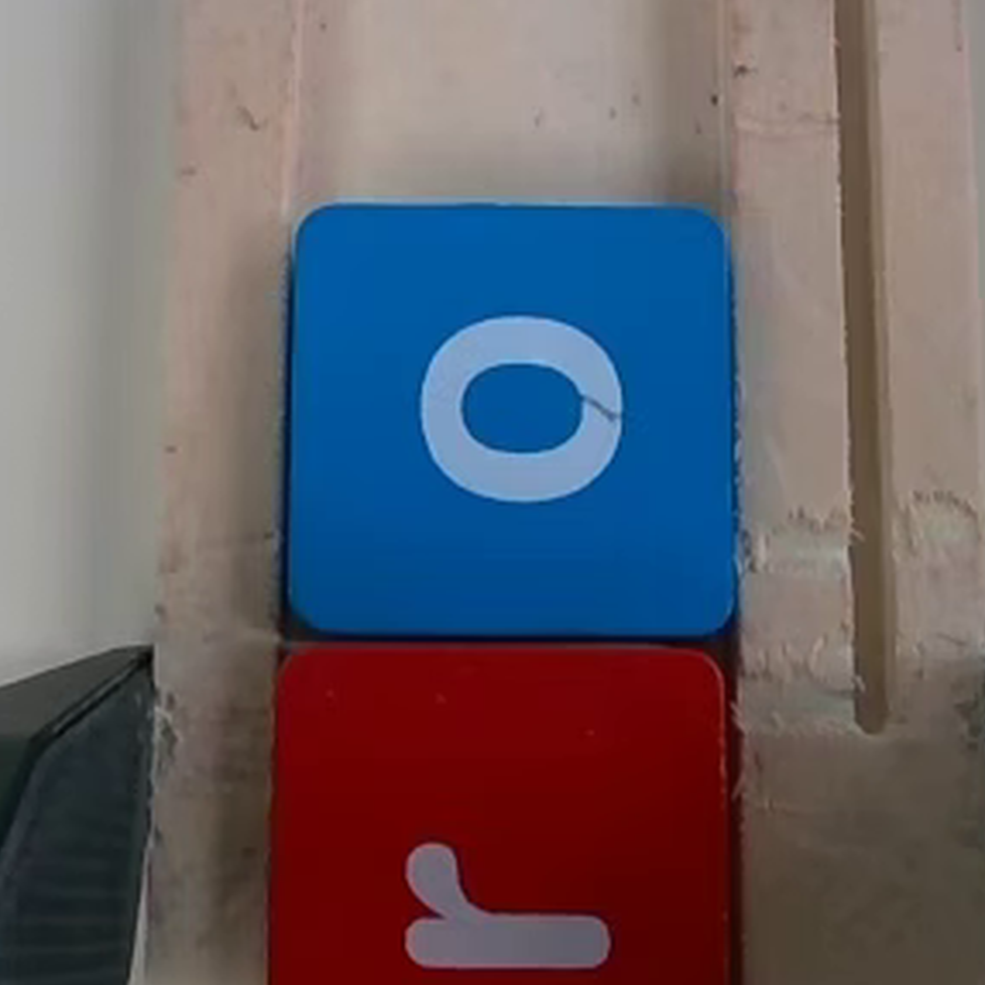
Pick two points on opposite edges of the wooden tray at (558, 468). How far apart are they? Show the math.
True size ≈ 6.0 cm
Edge pixels: (166, 468), (979, 468)
Apparent size = 979 - 166 = 813 px
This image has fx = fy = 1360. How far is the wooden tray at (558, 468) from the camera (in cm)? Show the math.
Distance from the camera = focal length × true size / apparent size = 1360 × 6.0 / 813 = 10.0 cm
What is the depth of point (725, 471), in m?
0.096
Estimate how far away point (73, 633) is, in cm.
11.4
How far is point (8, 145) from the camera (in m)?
0.118
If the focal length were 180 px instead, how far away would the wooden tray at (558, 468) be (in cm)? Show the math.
Distance from the camera = focal length × true size / apparent size = 180 × 6.0 / 813 = 1.3 cm
